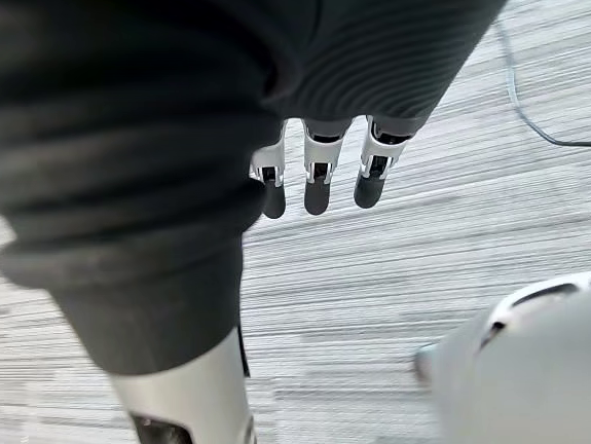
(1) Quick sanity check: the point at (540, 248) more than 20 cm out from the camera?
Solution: yes
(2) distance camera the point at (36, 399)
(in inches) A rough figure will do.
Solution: 31 in
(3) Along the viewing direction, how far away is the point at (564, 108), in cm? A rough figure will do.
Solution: 50 cm
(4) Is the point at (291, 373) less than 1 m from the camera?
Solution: yes
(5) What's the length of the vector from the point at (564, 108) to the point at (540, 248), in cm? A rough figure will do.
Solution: 23 cm
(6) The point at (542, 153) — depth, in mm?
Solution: 499 mm
